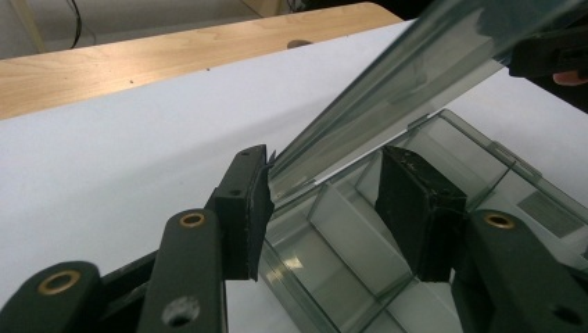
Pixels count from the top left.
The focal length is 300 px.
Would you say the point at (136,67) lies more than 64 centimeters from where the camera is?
no
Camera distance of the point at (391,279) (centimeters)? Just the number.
15.5
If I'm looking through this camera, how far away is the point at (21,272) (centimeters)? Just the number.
14.4
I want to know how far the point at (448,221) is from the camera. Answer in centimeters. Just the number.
7.4
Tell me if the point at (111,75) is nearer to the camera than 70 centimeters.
yes
